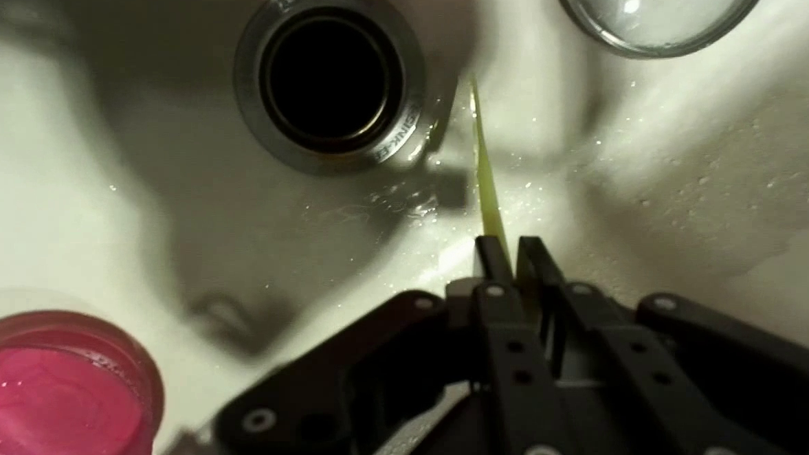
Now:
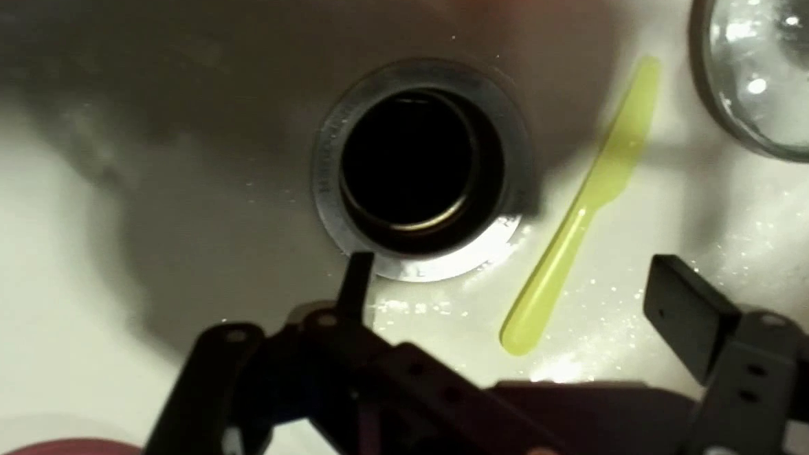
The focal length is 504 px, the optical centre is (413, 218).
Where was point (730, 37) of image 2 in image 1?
out of view
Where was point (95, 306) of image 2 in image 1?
[64, 192]
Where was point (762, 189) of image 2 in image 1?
[627, 85]
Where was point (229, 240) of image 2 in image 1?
[171, 135]
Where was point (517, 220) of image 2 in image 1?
[417, 119]
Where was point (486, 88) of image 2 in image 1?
[378, 4]
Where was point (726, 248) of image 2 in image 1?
[604, 137]
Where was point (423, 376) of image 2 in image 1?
on the gripper
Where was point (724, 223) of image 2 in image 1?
[598, 117]
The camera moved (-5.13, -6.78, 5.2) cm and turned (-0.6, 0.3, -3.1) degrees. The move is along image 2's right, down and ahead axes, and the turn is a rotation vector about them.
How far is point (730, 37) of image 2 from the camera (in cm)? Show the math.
Match in image 1: out of view, so can't triangulate
Depth by eye ≈ 25.2 cm
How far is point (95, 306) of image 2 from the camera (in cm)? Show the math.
Match in image 1: (64, 192)
Lens distortion: small
Corrected for the turn = (64, 192) rotated by (0.6, -0.3, 3.1) degrees = (62, 168)
Shift in y = 168 - 306 = -138 px
Pixels from centre = 168 - 218 = -50 px
Depth = (focal length × move down - pixels from centre × move ahead) / shift = (504 × (-6.78) - (-50) × 5.2) / (-138) = (-3417.12 - (-260)) / (-138) = -3157.12 / (-138) = 22.9 cm
